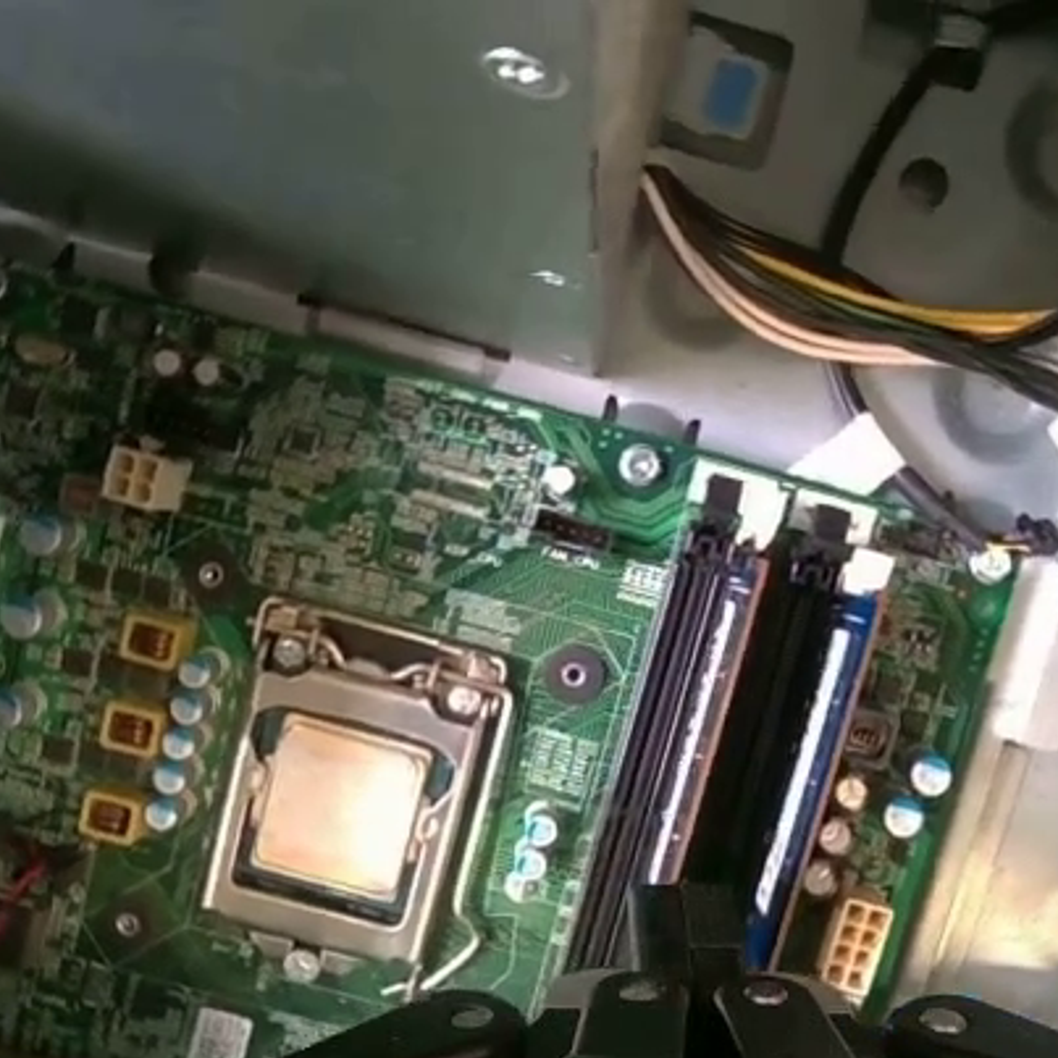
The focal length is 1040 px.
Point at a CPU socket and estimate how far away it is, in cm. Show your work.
Position in the image: (379, 723)
Endpoints: (315, 946), (395, 628)
Size in the image = √((395 − 315)² + (946 − 628)²) = 328 px
Actual size ≈ 6.7 cm
Distance from the camera = focal length × actual size / size in the image = 1040 × 6.7 / 328 = 21.2 cm
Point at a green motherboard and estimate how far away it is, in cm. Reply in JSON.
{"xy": [250, 641], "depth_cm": 20.6}
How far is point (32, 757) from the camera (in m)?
0.21
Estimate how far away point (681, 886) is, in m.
0.16
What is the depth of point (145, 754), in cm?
20.3
